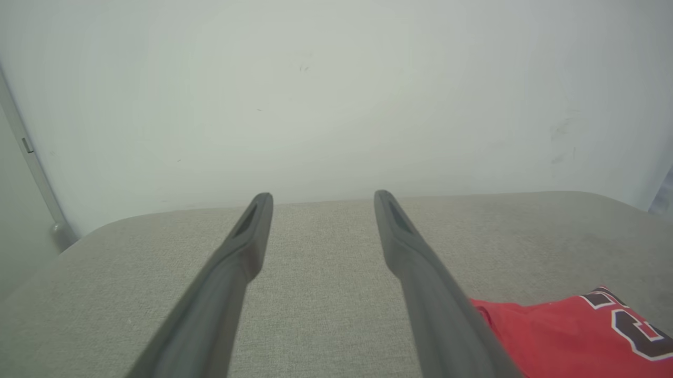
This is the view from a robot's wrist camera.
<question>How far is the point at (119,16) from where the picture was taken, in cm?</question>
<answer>The depth of the point at (119,16) is 50.0 cm.</answer>
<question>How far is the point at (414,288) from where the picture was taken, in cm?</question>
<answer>The depth of the point at (414,288) is 6.9 cm.</answer>
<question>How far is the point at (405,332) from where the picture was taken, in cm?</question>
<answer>The depth of the point at (405,332) is 24.7 cm.</answer>
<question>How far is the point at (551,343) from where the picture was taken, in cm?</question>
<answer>The depth of the point at (551,343) is 20.5 cm.</answer>
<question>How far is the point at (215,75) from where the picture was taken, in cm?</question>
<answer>The depth of the point at (215,75) is 56.8 cm.</answer>
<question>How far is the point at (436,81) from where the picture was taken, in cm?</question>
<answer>The depth of the point at (436,81) is 63.3 cm.</answer>
